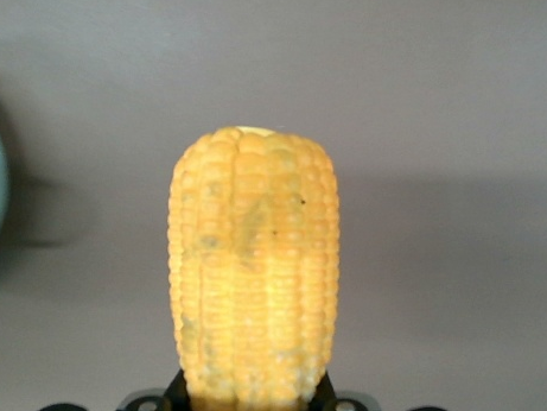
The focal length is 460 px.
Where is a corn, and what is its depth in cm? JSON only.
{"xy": [254, 215], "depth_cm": 11.3}
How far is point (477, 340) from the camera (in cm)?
50.6
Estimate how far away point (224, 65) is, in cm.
44.5
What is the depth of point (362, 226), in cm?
47.8
